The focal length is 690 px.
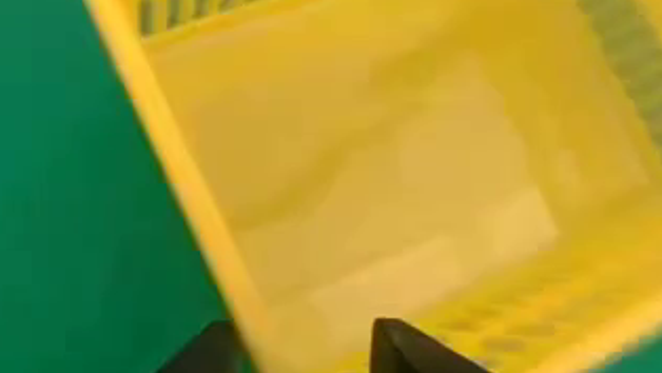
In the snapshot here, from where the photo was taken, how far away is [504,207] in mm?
202

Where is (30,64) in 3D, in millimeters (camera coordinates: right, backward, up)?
(-82, -178, 34)

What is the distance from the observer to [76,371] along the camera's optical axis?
0.156 metres

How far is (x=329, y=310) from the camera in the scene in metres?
0.177

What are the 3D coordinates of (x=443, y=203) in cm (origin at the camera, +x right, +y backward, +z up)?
(3.0, -19.6, -0.5)

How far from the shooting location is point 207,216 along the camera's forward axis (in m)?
0.109

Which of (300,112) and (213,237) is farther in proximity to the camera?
(300,112)

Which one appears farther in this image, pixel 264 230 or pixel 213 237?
pixel 264 230

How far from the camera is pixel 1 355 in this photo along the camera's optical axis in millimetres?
152

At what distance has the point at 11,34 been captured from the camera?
0.180 m

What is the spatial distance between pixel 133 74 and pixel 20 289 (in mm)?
77

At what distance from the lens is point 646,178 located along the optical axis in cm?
21.6

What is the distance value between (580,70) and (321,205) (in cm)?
9.5

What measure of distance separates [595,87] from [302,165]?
9.7cm

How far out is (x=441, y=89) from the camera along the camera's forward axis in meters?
0.207

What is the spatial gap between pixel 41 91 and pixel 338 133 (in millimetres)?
82

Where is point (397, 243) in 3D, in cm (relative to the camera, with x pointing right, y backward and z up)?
(1.7, -18.8, -1.6)

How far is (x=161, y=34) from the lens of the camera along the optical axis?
181 mm

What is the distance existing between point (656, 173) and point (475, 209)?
0.191ft

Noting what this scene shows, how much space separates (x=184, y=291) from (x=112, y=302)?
0.060 ft
